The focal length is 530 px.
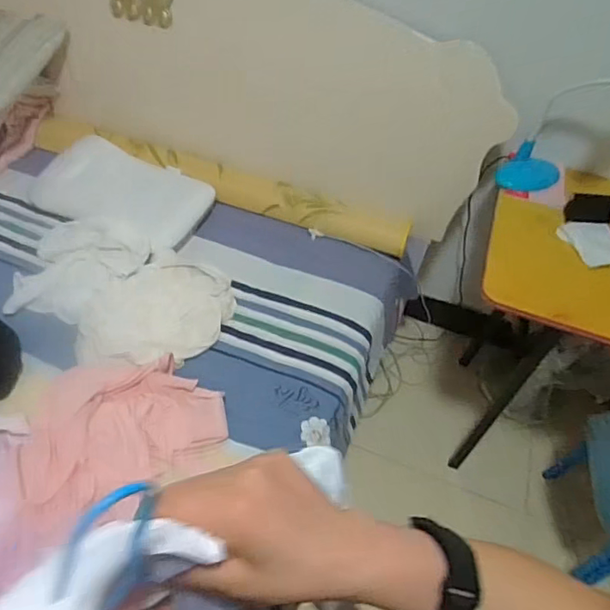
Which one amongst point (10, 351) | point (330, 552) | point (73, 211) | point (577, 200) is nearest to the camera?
point (330, 552)

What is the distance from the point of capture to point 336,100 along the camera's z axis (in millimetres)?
1485

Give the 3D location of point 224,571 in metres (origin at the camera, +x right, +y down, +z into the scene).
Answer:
(-0.043, 0.142, 0.277)

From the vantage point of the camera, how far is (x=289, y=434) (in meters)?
1.175

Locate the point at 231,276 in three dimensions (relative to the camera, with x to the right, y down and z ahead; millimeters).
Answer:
(-198, -77, 1395)

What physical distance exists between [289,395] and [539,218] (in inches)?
29.80

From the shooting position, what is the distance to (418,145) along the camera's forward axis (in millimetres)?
1455

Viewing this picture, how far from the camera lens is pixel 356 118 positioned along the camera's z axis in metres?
1.480

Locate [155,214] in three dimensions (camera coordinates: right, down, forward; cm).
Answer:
(-43.9, -26.6, 151.5)

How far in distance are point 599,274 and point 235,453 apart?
897 mm

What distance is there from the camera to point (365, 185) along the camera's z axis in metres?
1.546

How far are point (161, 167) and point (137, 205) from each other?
5.95 inches

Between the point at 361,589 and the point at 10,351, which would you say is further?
the point at 10,351

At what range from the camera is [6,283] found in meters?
1.272

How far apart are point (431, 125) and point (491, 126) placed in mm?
146

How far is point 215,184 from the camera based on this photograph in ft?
5.108

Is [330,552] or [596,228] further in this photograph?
[596,228]

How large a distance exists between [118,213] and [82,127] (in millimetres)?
359

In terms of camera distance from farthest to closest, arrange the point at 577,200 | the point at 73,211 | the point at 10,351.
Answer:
the point at 73,211 → the point at 577,200 → the point at 10,351

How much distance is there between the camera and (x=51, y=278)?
1.274 meters

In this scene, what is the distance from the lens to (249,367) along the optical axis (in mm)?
1210

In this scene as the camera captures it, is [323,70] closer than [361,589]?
No

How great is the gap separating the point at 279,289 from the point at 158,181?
0.530 m
